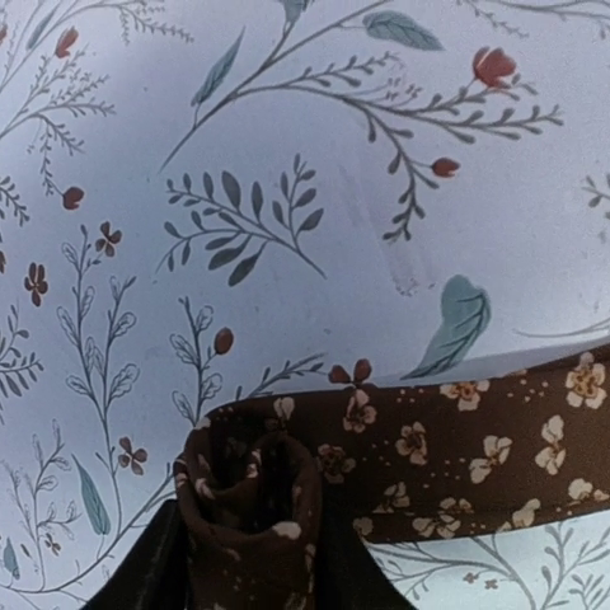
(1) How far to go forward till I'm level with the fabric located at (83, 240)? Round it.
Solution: 3 inches or so.
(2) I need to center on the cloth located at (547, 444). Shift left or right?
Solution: Right!
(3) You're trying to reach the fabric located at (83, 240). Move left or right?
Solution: Left for the fabric located at (83, 240).
